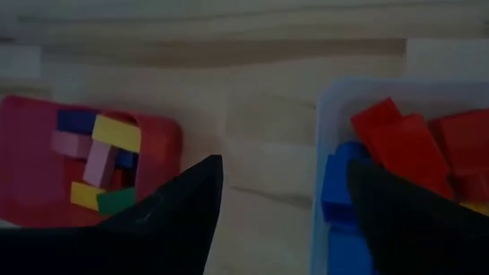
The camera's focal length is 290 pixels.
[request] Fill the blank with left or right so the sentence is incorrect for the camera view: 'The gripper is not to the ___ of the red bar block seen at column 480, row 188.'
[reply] Left.
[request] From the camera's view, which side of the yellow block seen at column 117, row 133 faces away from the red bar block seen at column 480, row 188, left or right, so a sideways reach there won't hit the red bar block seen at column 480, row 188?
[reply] Left.
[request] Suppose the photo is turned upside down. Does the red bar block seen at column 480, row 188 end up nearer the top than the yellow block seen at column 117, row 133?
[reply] Yes.
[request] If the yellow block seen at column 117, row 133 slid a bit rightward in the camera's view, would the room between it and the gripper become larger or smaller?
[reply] Smaller.
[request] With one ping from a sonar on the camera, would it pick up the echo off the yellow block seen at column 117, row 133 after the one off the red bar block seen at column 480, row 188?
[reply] Yes.
